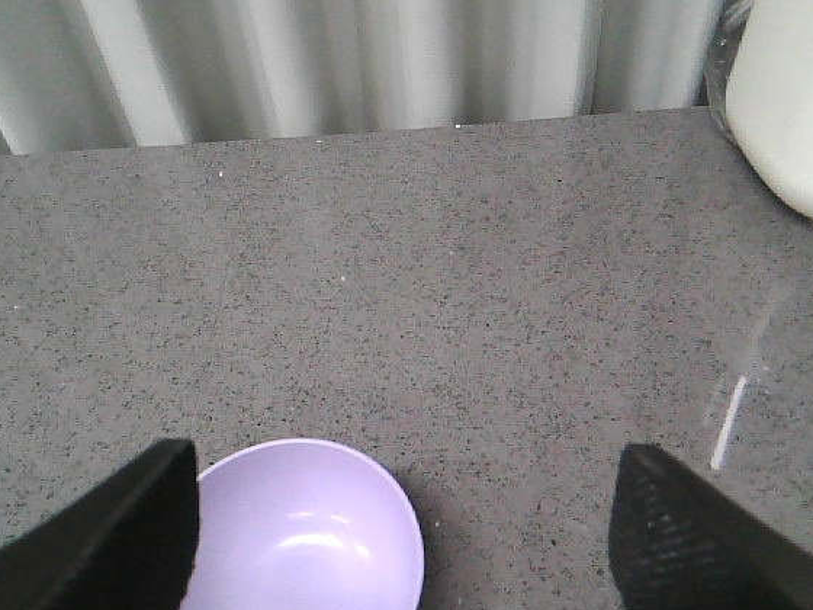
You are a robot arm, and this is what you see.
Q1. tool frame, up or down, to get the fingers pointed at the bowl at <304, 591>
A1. Down.

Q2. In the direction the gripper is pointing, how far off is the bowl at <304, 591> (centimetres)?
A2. 19.7 cm.

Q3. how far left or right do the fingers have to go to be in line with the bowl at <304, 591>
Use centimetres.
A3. 5.4 cm to the left.

